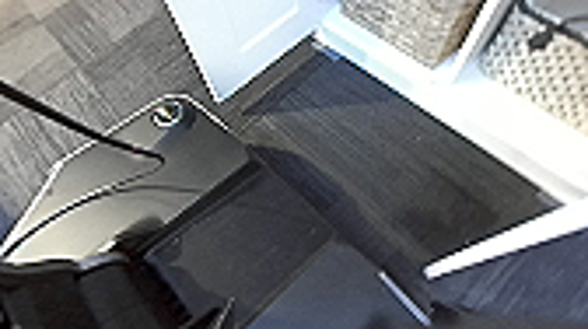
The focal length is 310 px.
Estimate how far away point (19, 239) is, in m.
0.438
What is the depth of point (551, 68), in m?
0.595
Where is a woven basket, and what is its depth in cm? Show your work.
Position in the image: (544, 75)
Opposite edges: (530, 100), (567, 41)
Size in pixels = √((567 − 530)² + (100 − 41)²) = 70 px
Actual size ≈ 13.3 cm
Depth = focal length × actual size ÷ size in pixels = 310 × 13.3 ÷ 70 = 58.9 cm
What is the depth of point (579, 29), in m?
0.524
